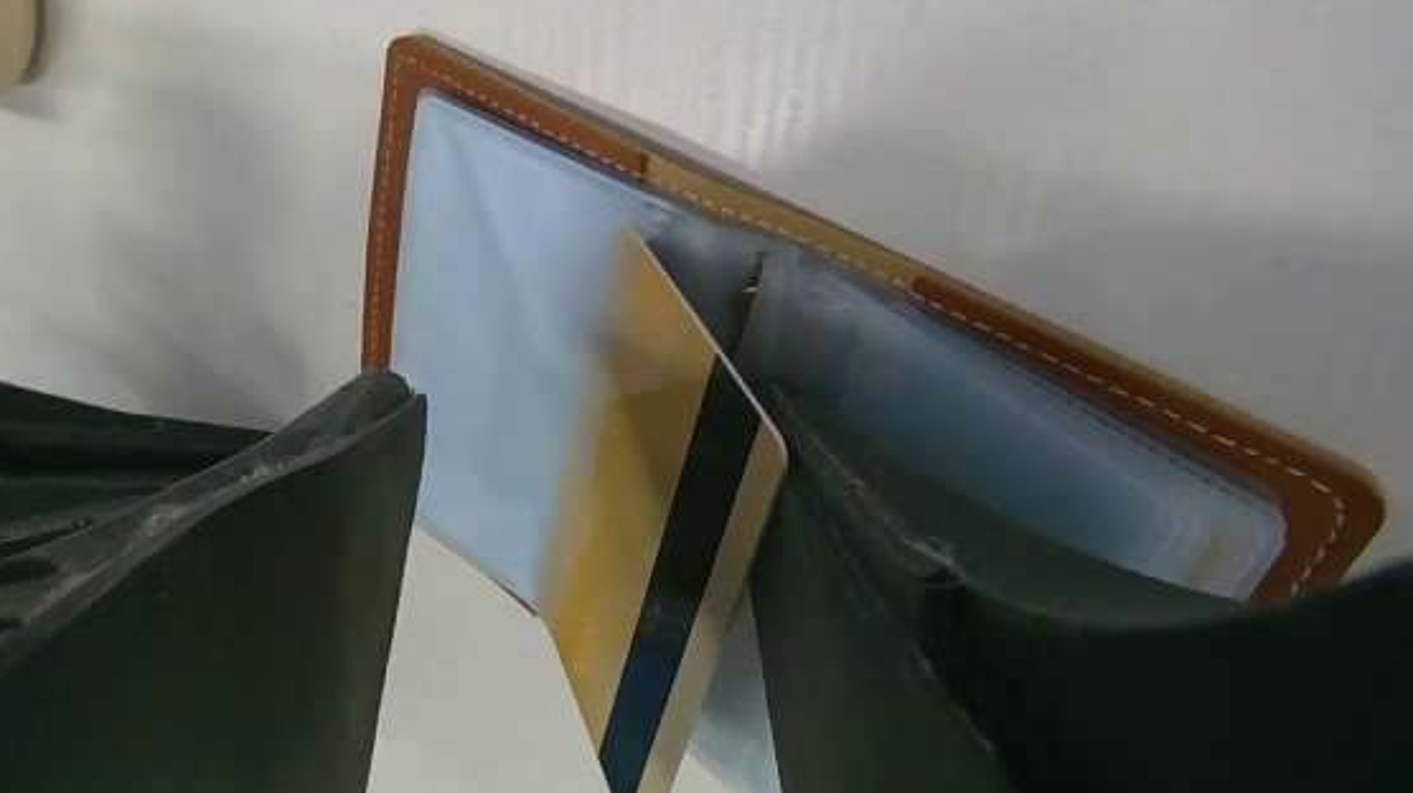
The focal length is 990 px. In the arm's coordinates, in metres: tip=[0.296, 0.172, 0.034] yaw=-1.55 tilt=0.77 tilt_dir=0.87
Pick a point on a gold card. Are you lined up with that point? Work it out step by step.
Gold card: at (677, 468)
Where the gripper would land if lowered vertically: (617, 370)
Error right in the image ≈ 0.018 m
Error up in the image ≈ -0.006 m
Image right, in the arm's axes = (cos(yaw), sin(yaw)) = (cos(-1.55), sin(-1.55)) = (0.021, -1.000)
Image up, in the arm's axes = (-sin(yaw), cos(yaw)) = (1.000, 0.021)
Move = error right × image right + error up × image up = 0.018 × (0.021, -1.000) + (-0.006) × (1.000, 0.021) = (-0.006, -0.018) m
Goal = tip + move = (0.296, 0.172) + (-0.006, -0.018) = (0.290, 0.154) m
Length of the move = √((-0.006)² + (-0.018)²) = 0.019 m
Lined up (within 0.02 m)? 0.019 < 0.02, so yes
